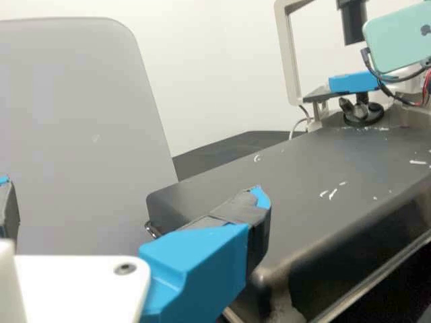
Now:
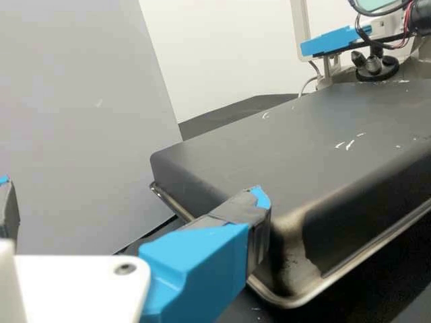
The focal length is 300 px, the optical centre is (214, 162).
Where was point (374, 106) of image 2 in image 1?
[357, 154]
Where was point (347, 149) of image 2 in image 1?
[330, 198]
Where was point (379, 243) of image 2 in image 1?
[359, 291]
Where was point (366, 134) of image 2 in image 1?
[349, 183]
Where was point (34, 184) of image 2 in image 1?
[33, 224]
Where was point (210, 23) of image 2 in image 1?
[206, 63]
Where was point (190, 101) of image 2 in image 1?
[186, 135]
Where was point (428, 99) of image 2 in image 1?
[406, 150]
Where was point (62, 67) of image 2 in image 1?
[68, 113]
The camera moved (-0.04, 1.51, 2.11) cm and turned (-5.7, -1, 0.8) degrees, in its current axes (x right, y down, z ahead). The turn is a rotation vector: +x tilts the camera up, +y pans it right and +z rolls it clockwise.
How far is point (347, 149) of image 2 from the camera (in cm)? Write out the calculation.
Same point in image 1: (330, 198)
Lens distortion: small
Without the rotation = (330, 198) rotated by (5.7, 1, -0.8) degrees = (336, 166)
Disparity in y = 166 − 149 = 17 px
Pixels from centre = 166 − 162 = 4 px
Depth = (focal length × move down − pixels from centre × move ahead) / disparity = (300 × 1.51 − 4 × 2.11) / 17 = (453 − 8.44) / 17 = 444.56 / 17 = 26.2 cm
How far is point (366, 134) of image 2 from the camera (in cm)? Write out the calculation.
Same point in image 1: (349, 183)
Lens distortion: small
Without the rotation = (349, 183) rotated by (5.7, 1, -0.8) degrees = (355, 151)
Disparity in y = 151 − 134 = 17 px
Pixels from centre = 151 − 162 = -11 px
Depth = (focal length × move down − pixels from centre × move ahead) / disparity = (300 × 1.51 − (-11) × 2.11) / 17 = (453 − (-23.21)) / 17 = 476.21 / 17 = 28.0 cm
